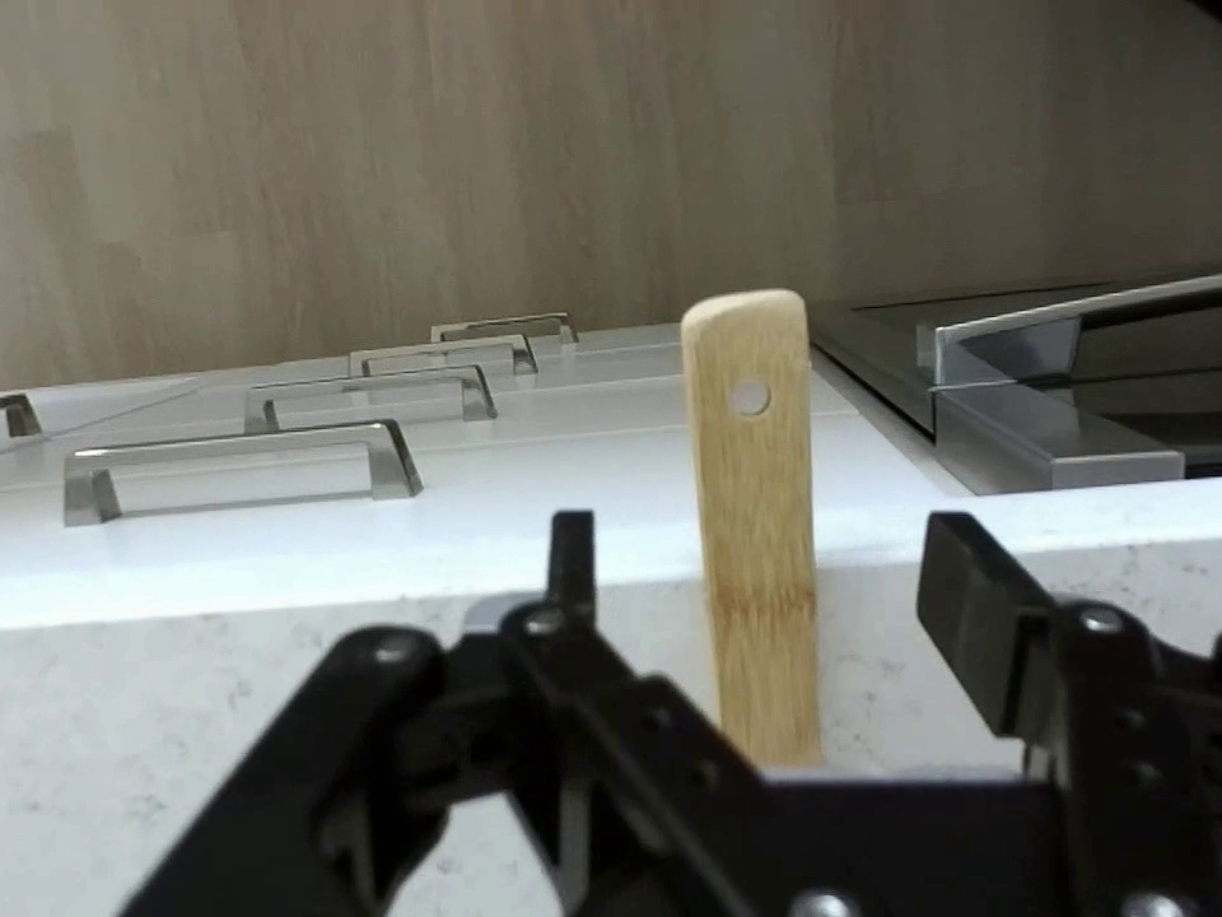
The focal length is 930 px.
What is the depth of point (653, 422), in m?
0.476
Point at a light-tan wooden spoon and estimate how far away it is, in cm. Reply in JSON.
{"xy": [759, 510], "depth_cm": 19.7}
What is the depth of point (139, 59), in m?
1.140
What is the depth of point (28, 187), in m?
1.184
